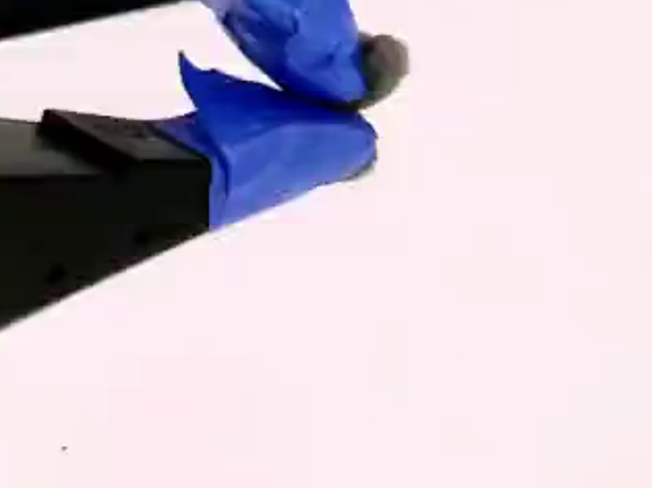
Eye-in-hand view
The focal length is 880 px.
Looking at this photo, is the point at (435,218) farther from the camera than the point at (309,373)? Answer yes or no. yes
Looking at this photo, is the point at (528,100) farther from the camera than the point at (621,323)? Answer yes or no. yes
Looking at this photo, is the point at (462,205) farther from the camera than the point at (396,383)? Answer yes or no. yes
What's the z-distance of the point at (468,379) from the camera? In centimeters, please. 19 centimetres
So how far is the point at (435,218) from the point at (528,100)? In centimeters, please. 12 centimetres
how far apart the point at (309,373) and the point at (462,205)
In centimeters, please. 9 centimetres
